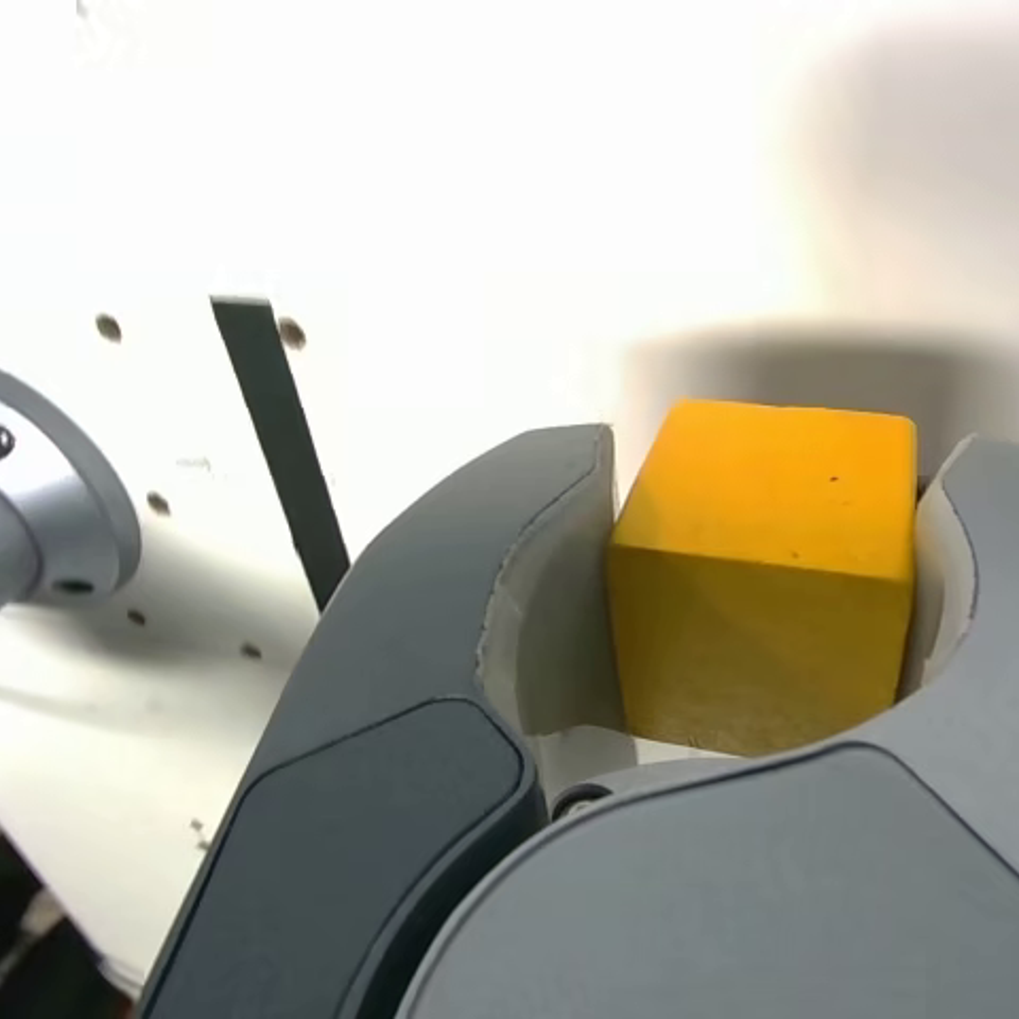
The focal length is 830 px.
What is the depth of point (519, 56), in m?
0.178
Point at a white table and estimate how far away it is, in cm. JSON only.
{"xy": [472, 192], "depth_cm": 19.8}
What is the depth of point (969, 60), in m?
0.158
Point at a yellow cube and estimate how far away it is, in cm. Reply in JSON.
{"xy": [771, 574], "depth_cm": 10.1}
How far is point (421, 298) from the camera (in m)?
0.218
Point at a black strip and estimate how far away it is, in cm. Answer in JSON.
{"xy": [281, 436], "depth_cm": 25.8}
